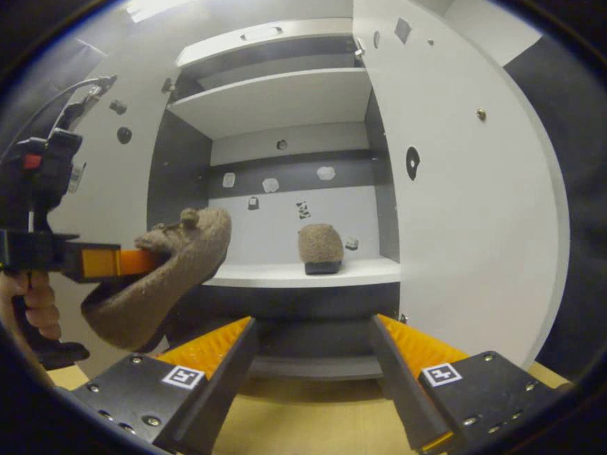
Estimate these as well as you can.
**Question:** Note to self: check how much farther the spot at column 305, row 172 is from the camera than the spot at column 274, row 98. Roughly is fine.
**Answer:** 15 cm

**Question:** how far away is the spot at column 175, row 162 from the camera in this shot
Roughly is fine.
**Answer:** 48 cm

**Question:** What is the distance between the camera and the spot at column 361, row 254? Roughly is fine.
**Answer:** 59 cm

